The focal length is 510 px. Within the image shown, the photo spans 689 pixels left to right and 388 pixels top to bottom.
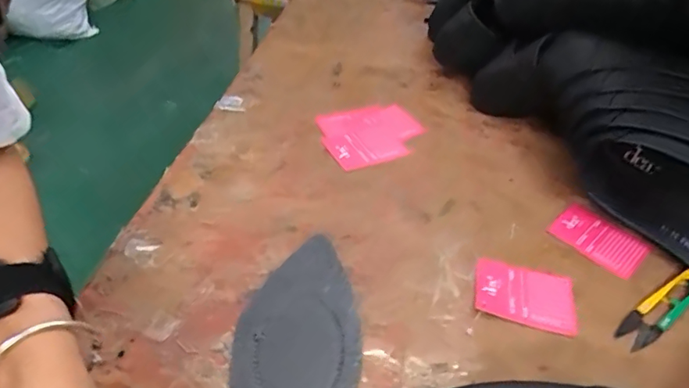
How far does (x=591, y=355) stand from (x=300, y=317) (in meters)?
0.205

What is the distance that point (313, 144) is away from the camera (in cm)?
51.3

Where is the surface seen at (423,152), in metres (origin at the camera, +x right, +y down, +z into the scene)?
(0.081, -0.043, 0.522)

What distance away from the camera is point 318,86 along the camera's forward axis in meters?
0.593

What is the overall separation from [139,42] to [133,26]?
0.080 meters

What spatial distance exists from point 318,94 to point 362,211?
193mm

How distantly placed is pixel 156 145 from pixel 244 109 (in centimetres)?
183.8

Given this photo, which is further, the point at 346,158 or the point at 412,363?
the point at 346,158

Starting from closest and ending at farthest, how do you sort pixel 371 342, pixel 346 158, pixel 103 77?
1. pixel 371 342
2. pixel 346 158
3. pixel 103 77

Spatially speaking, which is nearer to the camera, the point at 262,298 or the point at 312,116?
the point at 262,298

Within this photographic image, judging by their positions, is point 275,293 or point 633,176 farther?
point 633,176

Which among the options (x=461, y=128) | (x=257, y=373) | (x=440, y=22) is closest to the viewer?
(x=257, y=373)

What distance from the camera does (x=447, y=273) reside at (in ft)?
1.314

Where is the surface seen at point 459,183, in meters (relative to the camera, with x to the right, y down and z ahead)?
(0.110, -0.010, 0.490)

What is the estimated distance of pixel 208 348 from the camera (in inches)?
13.25

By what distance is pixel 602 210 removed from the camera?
1.488ft

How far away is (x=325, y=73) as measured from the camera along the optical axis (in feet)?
2.018

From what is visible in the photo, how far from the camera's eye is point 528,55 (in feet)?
1.627

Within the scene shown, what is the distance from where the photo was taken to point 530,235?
435 mm

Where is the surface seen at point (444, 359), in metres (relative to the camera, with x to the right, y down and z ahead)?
(0.067, 0.111, 0.343)

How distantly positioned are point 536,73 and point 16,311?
46.0 cm

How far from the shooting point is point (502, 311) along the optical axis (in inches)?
14.90

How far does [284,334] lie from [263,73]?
1.148 ft
